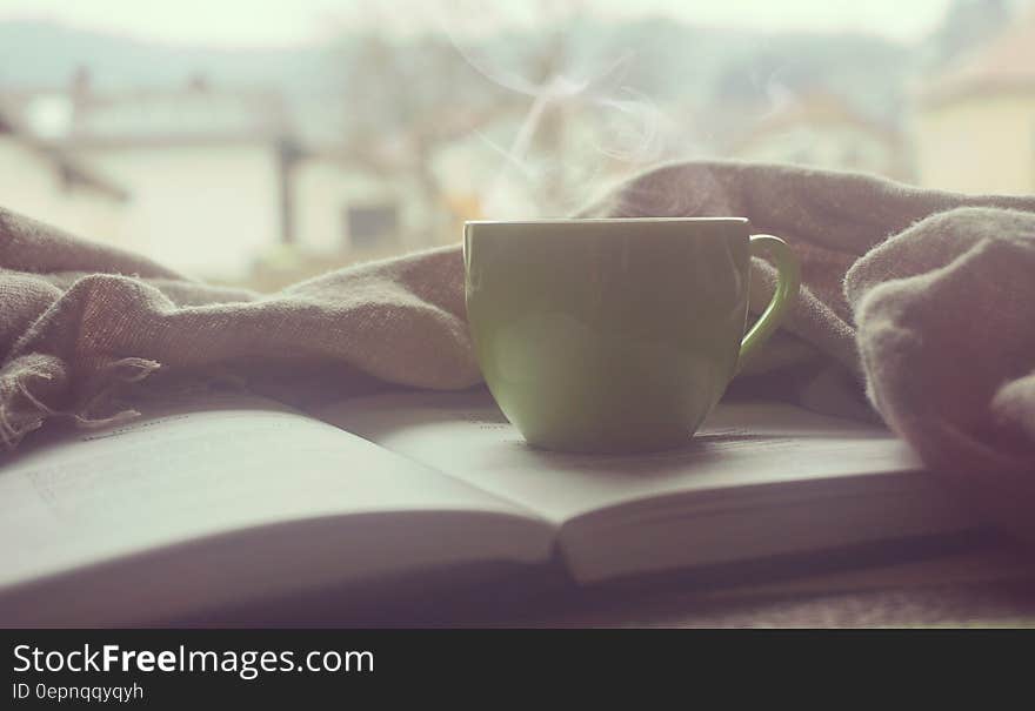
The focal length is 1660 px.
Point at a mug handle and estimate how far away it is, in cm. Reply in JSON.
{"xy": [779, 295], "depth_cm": 55.4}
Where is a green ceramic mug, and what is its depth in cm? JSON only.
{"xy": [614, 323], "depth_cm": 50.5}
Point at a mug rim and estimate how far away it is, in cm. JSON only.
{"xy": [602, 220], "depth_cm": 49.8}
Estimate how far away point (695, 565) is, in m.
0.442
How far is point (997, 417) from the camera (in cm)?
45.8
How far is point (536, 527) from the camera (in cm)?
43.2
